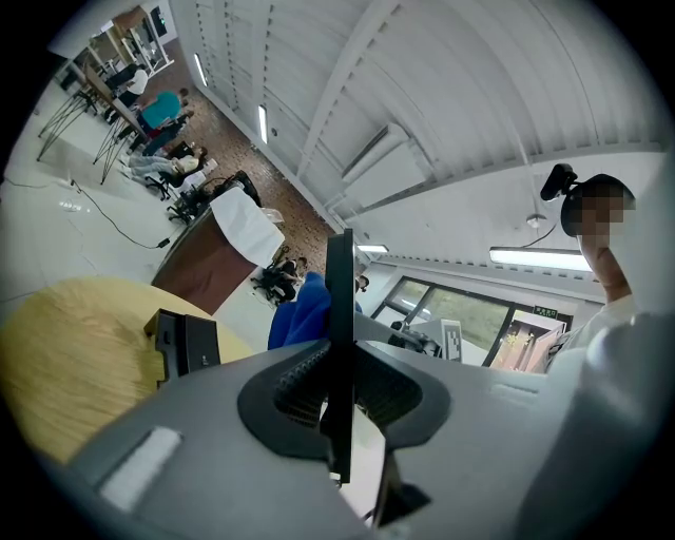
If I'm looking through this camera, how far away is the point at (454, 173)?
Answer: Estimated at 1.47 m.
How far away does the point at (289, 282) sit from the point where this was shot?
Answer: I'd say 3.32 m.
camera to the point at (394, 385) distance pls
Answer: 0.07 m, roughly.
Distance of the point at (430, 267) from the lens?
Answer: It's roughly 3.02 m from the lens.
Would the point at (231, 285) be farther from the viewpoint than the point at (479, 274)?
Answer: no
Could you tell me how far apart the point at (207, 357) and the point at (479, 274) really are?
Answer: 3.08 m or so.
Work out how far the point at (207, 357) is from the camera's viewpoint.
Answer: It's 0.21 m away.
How much distance lies between the point at (454, 173) and the point at (430, 267), point to point?
Answer: They're about 1.98 m apart.
